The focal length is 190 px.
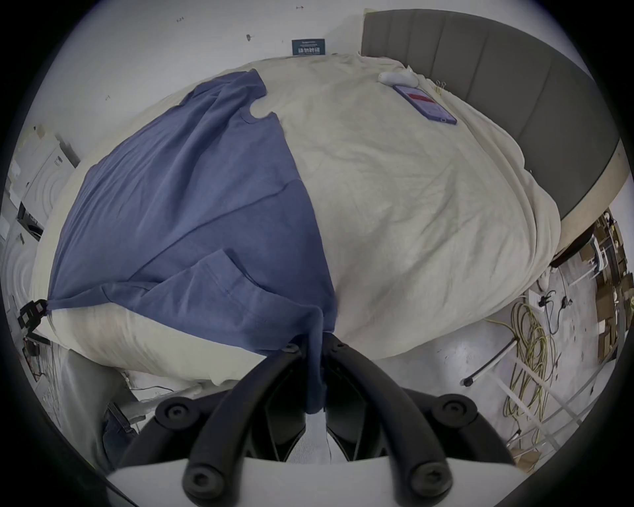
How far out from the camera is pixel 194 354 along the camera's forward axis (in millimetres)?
118

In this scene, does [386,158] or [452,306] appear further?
[386,158]

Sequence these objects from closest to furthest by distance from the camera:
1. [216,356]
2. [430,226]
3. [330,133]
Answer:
[216,356]
[430,226]
[330,133]

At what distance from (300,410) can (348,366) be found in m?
0.044

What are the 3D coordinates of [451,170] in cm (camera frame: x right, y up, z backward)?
(16.4, 10.2, -17.6)

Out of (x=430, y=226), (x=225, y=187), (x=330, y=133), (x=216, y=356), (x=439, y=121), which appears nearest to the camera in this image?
(x=216, y=356)

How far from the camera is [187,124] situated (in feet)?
0.694

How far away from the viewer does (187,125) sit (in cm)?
21.1

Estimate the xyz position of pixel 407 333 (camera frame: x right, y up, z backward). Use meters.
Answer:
(0.070, -0.062, -0.128)

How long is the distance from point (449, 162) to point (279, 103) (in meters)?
0.277

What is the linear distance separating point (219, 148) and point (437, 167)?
0.273m

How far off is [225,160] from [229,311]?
0.170m

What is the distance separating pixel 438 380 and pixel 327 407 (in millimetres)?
613

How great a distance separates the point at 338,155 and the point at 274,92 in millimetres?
253

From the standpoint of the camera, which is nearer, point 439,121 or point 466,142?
point 466,142

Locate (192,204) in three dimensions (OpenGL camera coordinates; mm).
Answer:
(-130, 51, -163)

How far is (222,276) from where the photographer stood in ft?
0.419

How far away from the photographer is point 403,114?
232 mm

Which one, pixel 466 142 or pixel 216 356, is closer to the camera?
pixel 216 356

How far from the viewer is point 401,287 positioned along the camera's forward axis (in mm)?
128

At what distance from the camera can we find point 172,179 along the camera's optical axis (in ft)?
0.546

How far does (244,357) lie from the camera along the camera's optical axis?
11.8 centimetres

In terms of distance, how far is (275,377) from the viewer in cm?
6.3
